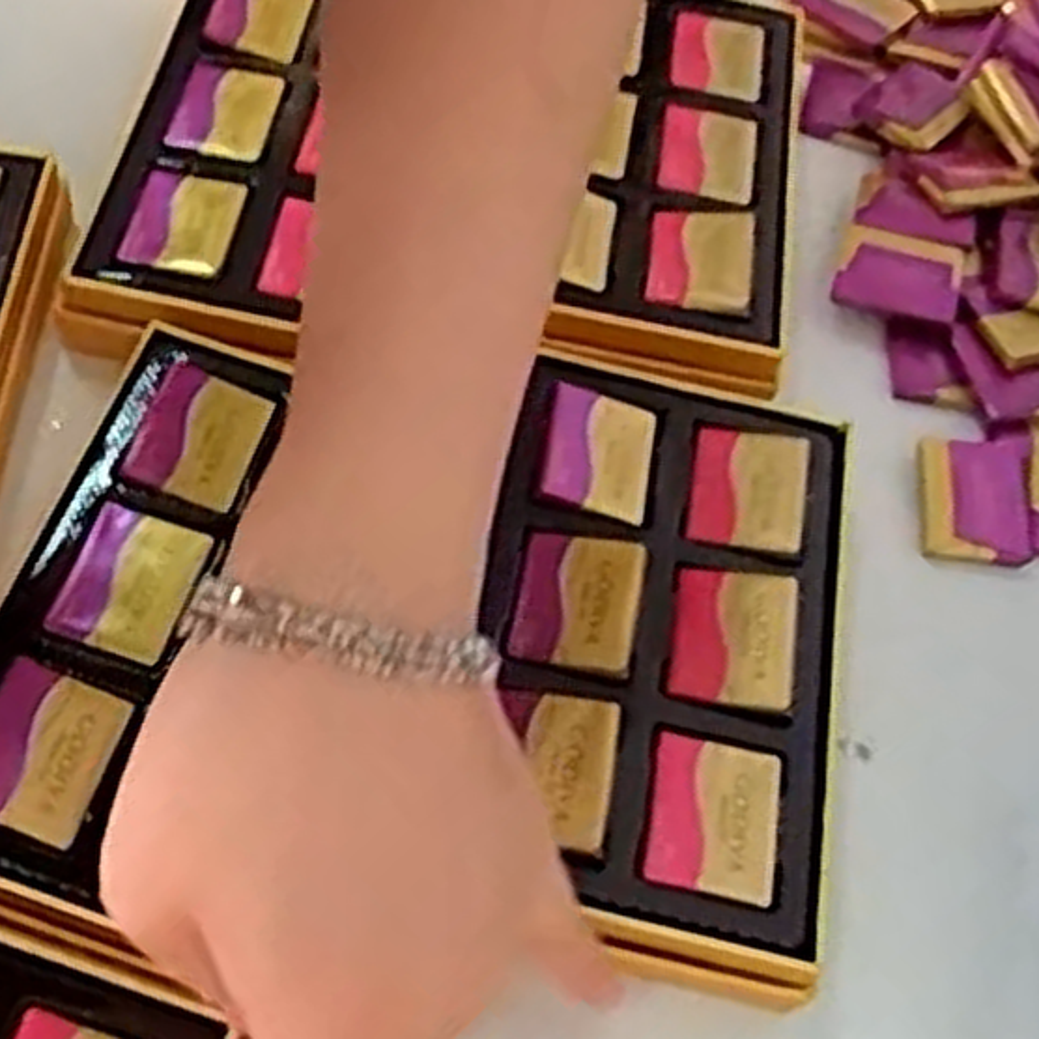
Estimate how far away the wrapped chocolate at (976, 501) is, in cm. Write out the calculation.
Endpoints: (975, 440), (975, 563)
Real size ≈ 3.7 cm
Size in pixels = 563 - 440 = 123 px
Focal length ≈ 1400 px
Depth = focal length × real size / size in pixels = 1400 × 3.7 / 123 = 42.1 cm
